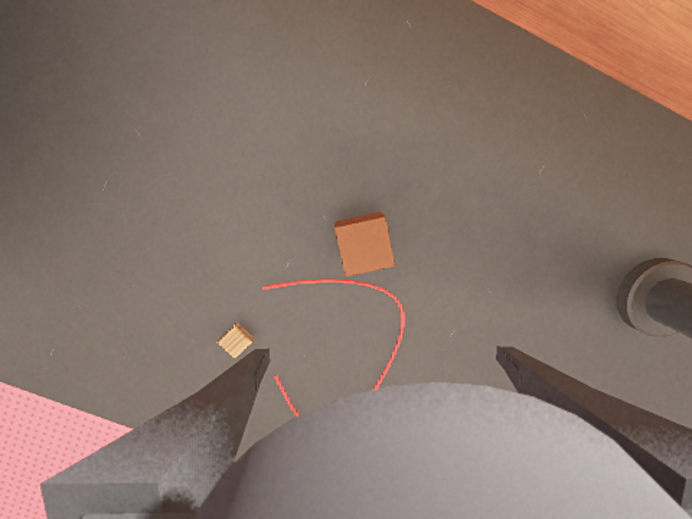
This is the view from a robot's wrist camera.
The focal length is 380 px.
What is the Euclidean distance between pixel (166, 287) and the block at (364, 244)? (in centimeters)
23.2 cm

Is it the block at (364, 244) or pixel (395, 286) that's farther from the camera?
Pixel (395, 286)

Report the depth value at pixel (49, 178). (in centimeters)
40.2 cm

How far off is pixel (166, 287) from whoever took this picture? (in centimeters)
43.1 cm

